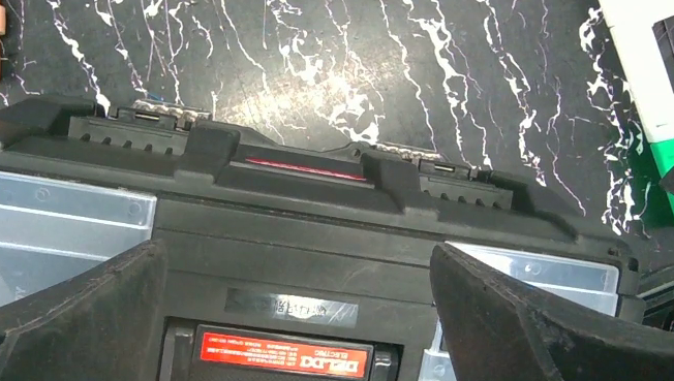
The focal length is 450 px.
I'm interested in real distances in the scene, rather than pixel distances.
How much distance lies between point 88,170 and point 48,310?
0.141 meters

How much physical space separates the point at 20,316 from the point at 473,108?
0.436 metres

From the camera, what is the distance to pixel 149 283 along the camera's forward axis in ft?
0.431

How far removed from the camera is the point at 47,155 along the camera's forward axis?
20.3 cm

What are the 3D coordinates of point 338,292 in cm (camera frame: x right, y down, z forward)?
(0.0, 5.2, 22.9)

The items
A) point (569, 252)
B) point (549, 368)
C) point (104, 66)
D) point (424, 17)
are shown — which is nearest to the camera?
point (549, 368)

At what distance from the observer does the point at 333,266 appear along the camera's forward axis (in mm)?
226

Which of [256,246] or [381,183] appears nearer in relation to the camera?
[256,246]

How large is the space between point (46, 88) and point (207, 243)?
0.935ft

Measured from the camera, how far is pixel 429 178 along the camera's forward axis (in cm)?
29.7

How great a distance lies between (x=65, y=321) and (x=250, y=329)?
0.490 feet

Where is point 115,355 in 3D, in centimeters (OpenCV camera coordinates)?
(-5.5, 4.1, 10.6)

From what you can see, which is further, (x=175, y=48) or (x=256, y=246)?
(x=175, y=48)

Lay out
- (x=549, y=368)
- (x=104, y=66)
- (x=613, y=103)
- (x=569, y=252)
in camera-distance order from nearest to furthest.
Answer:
(x=549, y=368) → (x=569, y=252) → (x=104, y=66) → (x=613, y=103)

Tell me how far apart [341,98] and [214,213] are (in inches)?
9.66

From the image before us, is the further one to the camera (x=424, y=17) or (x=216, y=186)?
(x=424, y=17)

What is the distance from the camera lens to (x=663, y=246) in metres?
0.507

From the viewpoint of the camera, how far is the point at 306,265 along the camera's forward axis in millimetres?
224

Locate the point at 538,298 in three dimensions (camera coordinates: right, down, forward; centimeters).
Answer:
(4.3, 2.3, 9.8)

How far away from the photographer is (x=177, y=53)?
0.400 meters

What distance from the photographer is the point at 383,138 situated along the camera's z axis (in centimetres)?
44.1

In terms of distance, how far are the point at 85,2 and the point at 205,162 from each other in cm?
26.6

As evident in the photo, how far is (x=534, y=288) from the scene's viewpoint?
0.104 meters
